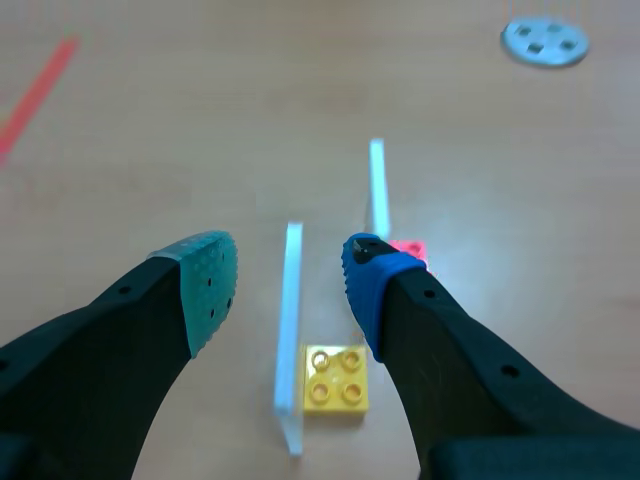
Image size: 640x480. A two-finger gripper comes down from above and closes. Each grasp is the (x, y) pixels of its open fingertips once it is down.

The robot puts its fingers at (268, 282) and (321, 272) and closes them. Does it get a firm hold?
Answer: Yes

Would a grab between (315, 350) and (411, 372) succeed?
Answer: No

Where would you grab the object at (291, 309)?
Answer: [[263, 314], [325, 309]]

